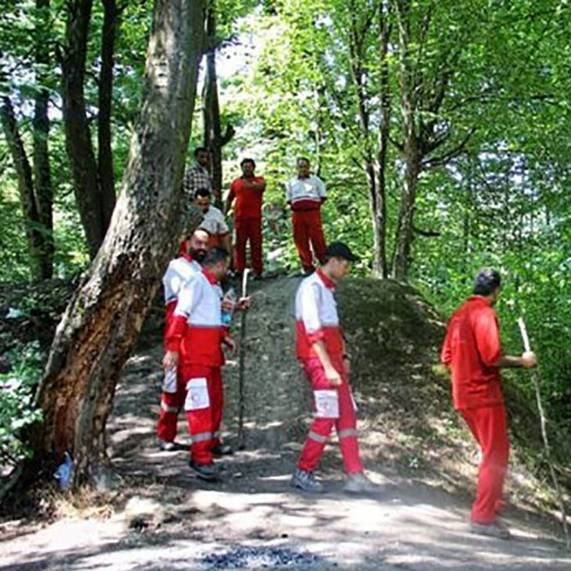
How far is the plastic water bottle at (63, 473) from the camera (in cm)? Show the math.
Edges: (66, 452), (61, 489)
Real size ≈ 29.8 cm
Apparent size = √((66 - 61)² + (489 - 452)²) = 37 px
Focal length ≈ 770 px
Depth = focal length × real size / apparent size = 770 × 29.8 / 37 = 620.2 cm
